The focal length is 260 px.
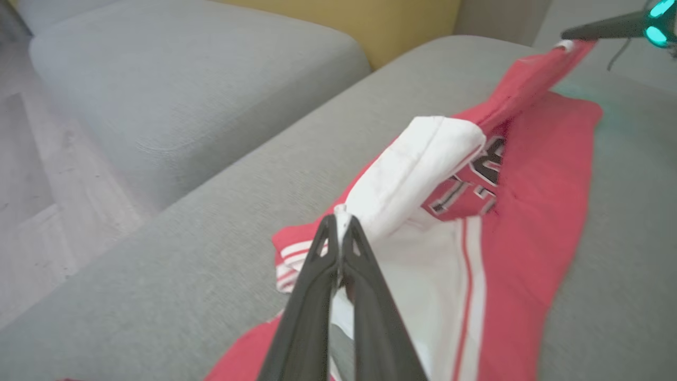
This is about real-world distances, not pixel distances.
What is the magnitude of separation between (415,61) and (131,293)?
1.668ft

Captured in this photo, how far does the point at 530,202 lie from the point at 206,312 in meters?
0.29

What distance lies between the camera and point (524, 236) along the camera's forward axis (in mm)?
206

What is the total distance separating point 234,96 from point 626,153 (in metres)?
0.57

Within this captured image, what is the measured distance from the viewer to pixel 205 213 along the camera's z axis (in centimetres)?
26.6

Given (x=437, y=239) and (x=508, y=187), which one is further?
(x=508, y=187)

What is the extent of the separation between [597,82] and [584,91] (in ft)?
0.16

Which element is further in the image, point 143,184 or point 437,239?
point 143,184

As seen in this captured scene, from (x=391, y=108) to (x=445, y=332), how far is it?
0.923ft

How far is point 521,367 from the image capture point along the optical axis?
0.504ft

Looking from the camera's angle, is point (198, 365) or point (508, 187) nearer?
point (198, 365)

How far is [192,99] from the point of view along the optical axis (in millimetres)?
448

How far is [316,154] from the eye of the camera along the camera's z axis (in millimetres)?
302

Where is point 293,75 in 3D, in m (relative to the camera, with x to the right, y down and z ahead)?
(-0.091, -0.259, 0.527)

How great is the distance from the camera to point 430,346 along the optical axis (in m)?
0.15

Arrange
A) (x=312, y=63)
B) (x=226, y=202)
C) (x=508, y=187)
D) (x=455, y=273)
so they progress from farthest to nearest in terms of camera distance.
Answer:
(x=312, y=63)
(x=226, y=202)
(x=508, y=187)
(x=455, y=273)

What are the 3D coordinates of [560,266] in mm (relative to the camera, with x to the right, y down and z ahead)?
(175, 51, 197)

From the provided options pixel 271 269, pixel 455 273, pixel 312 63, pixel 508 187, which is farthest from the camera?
pixel 312 63

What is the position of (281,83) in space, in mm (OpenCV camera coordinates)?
(-112, -236, 511)

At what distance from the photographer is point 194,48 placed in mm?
576

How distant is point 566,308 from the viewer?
184 millimetres

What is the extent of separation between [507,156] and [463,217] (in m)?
0.10

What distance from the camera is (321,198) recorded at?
25.4 cm
